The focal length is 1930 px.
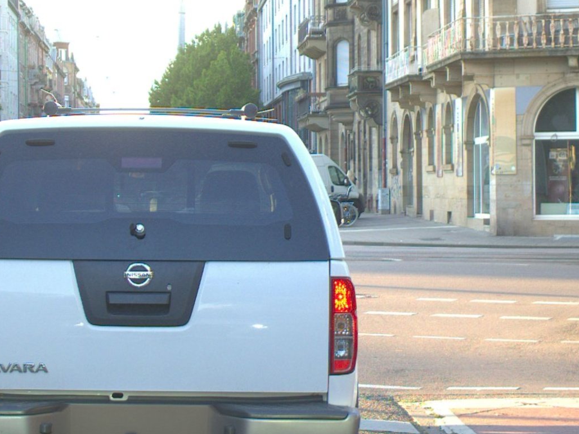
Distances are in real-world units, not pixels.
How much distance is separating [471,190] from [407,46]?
53.8ft

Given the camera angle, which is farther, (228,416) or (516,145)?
(516,145)

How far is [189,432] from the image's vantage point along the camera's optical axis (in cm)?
734

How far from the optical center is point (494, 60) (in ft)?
163

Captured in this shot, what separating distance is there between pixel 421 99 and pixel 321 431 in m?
57.9

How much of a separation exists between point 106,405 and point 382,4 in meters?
66.6

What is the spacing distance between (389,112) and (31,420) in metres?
68.9

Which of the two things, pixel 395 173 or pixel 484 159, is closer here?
pixel 484 159

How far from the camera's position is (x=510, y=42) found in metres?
49.3

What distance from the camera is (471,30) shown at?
5034cm

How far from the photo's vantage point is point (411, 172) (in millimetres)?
70279

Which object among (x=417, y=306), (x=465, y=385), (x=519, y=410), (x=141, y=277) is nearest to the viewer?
(x=141, y=277)

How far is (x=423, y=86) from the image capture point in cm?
6235

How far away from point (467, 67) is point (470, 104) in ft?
15.5

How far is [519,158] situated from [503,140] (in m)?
0.96

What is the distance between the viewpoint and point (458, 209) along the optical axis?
59.4 metres

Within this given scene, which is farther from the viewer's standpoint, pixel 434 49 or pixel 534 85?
pixel 434 49

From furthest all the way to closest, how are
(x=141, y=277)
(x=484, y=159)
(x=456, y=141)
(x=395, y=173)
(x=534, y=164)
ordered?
(x=395, y=173) → (x=456, y=141) → (x=484, y=159) → (x=534, y=164) → (x=141, y=277)

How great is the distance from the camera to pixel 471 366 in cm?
1503

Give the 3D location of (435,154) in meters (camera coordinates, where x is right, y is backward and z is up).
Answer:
(4.86, -64.62, 2.09)

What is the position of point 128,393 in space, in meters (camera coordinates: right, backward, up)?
(-0.61, -7.33, -0.67)

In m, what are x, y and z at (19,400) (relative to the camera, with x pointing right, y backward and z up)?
(-1.03, -7.34, -0.70)

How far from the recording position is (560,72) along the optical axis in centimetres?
4923
